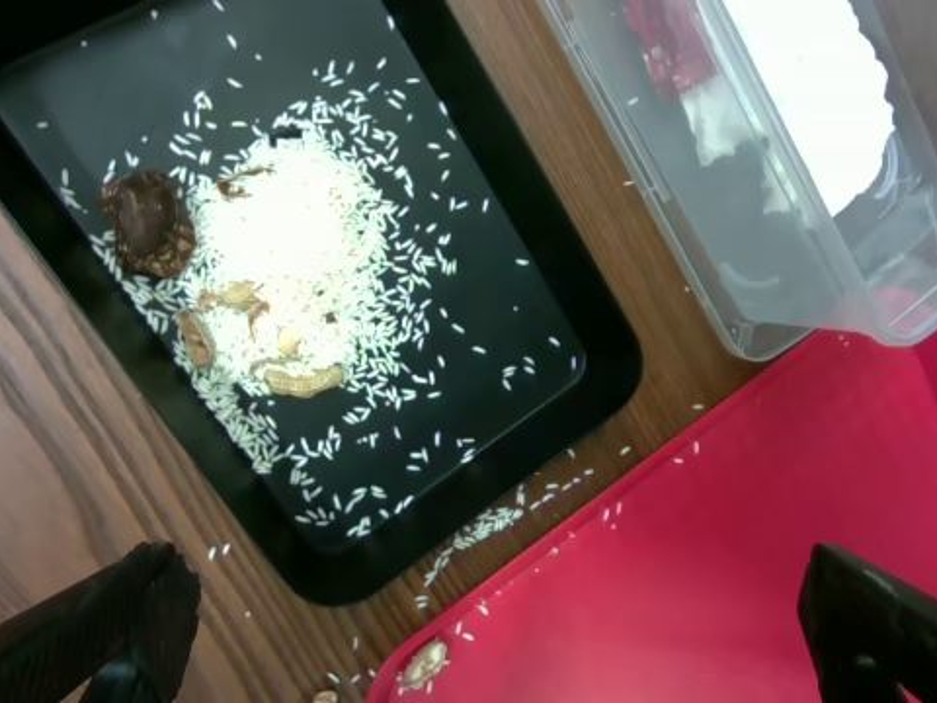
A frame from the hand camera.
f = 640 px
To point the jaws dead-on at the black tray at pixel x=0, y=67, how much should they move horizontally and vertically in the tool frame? Left 0.199m, then up 0.064m
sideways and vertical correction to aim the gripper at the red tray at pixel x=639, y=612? Right 0.078m, then down 0.209m
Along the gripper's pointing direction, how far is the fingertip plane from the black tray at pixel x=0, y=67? 0.204m
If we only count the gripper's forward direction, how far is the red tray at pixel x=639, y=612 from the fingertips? 0.179m
